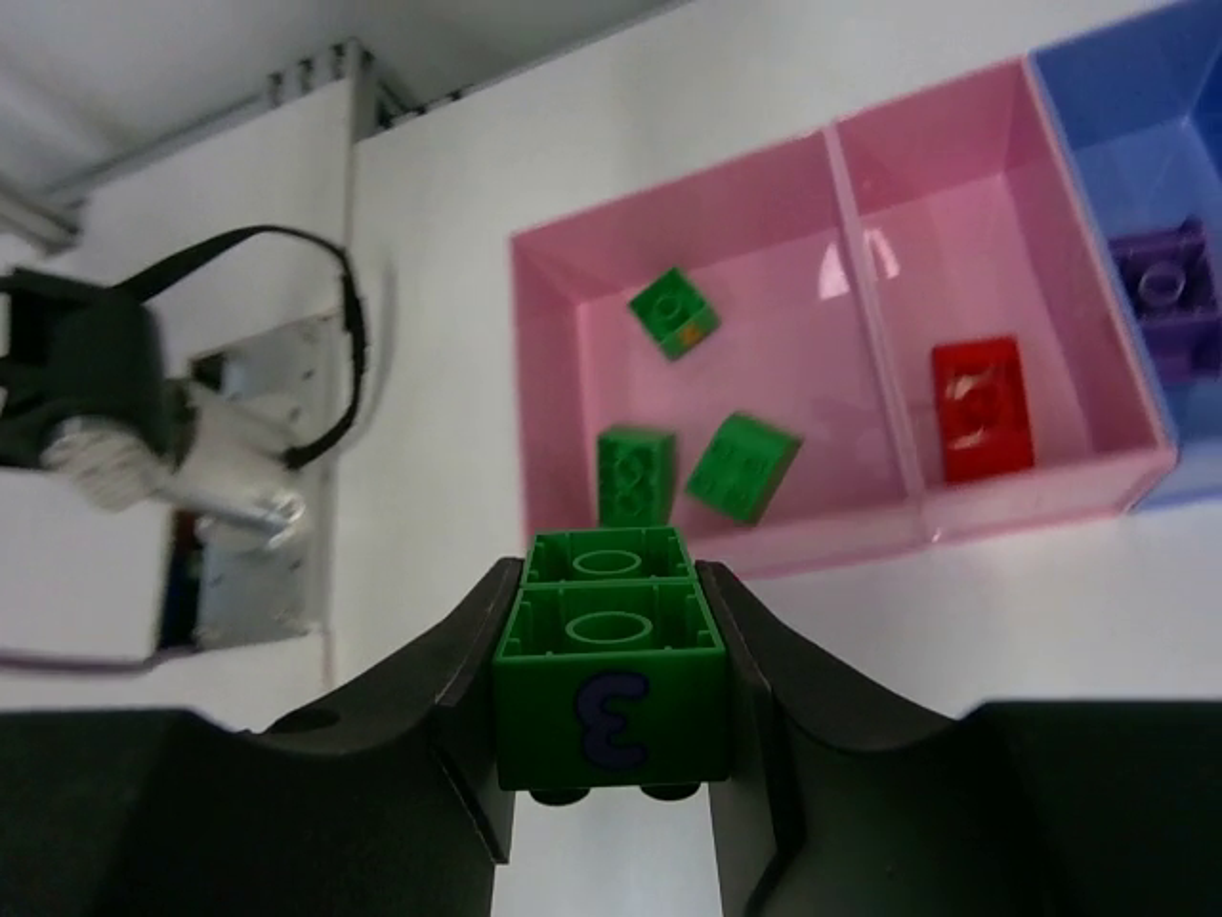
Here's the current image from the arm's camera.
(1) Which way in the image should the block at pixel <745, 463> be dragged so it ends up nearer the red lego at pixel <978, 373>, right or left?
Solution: Right
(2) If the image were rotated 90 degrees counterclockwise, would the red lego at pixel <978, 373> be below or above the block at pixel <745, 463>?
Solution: Above
